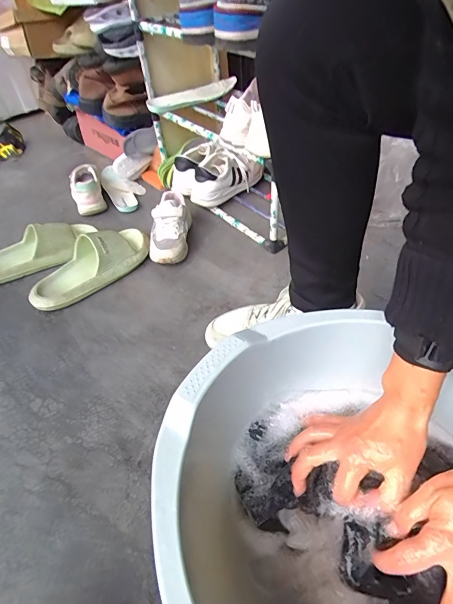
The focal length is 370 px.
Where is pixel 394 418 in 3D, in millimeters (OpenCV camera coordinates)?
(163, 113, 358)

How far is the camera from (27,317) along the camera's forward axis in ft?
2.232

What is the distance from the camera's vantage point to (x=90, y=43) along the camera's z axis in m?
0.901

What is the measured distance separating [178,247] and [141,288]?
0.112 meters

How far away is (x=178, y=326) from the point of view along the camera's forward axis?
66.1 centimetres

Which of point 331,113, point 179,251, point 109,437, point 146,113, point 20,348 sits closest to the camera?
point 331,113

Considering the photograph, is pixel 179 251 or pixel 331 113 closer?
pixel 331 113

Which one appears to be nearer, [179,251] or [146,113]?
[179,251]

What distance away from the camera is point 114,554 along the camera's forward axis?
424mm

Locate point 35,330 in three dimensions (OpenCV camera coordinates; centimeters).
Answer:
(-34.3, 5.1, 66.2)

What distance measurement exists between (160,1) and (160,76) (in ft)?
0.506

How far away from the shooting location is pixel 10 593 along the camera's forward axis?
1.333 feet

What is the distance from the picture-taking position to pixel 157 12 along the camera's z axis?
0.812 metres

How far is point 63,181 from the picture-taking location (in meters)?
1.020

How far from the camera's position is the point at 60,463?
49.8 centimetres

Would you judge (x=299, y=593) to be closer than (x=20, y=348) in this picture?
Yes

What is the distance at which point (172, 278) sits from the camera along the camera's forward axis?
0.746m

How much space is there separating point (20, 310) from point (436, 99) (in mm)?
700

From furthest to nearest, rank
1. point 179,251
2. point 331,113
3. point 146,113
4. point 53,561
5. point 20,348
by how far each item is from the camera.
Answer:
point 146,113 → point 179,251 → point 20,348 → point 53,561 → point 331,113

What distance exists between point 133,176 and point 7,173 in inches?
14.17

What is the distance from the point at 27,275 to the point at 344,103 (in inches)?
26.83

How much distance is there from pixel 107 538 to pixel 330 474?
0.275 metres

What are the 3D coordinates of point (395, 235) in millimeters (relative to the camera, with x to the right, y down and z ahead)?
(359, -142, 786)
